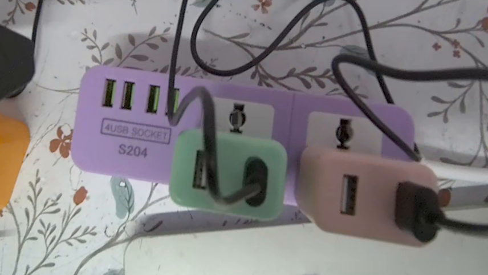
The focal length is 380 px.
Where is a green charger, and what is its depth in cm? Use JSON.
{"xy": [254, 157], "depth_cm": 13.1}
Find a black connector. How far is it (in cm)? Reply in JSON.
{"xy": [417, 214], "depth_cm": 11.5}
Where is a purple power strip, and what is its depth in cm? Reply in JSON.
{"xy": [125, 140], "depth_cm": 18.4}
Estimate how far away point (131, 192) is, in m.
0.212
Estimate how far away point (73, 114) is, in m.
0.219
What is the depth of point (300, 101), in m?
0.181
